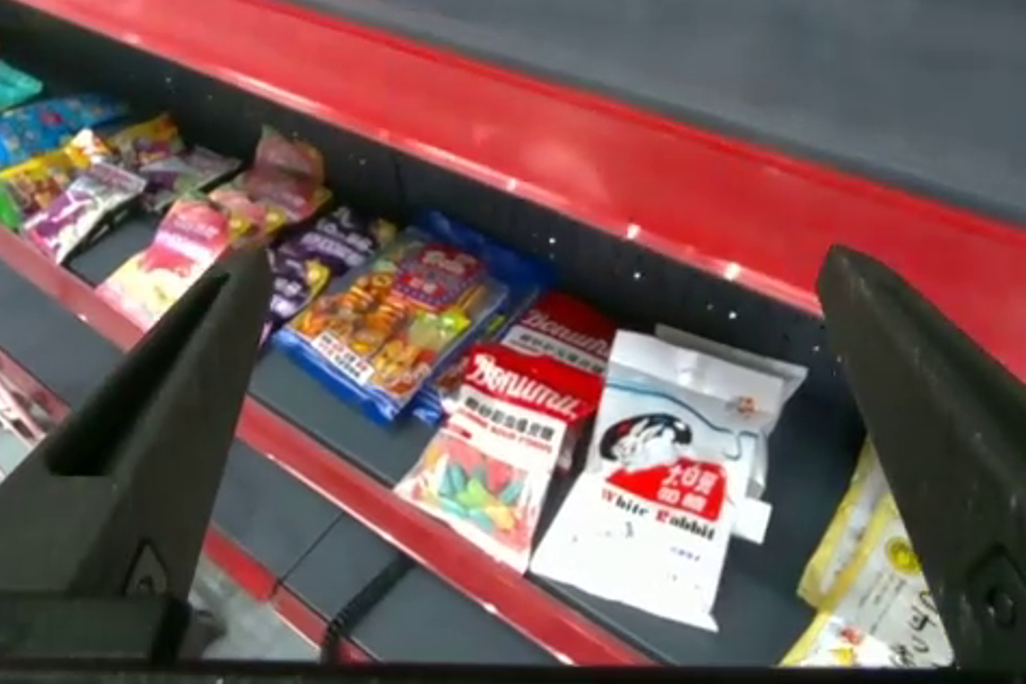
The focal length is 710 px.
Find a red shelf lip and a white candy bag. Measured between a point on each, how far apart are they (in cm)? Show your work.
Red shelf lip: at (741, 208), depth ≈ 22.0 cm
White candy bag: at (635, 542), depth ≈ 54.2 cm
Difference across the image ≈ 21.5 cm
Depth difference = 54.2 − 22.0 = 32.2 cm
Total distance = √(difference across the image² + depth difference²) = √(21.5² + 32.2²) = 38.7 cm
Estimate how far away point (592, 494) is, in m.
0.57
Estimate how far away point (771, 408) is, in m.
0.59
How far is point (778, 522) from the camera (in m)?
0.58
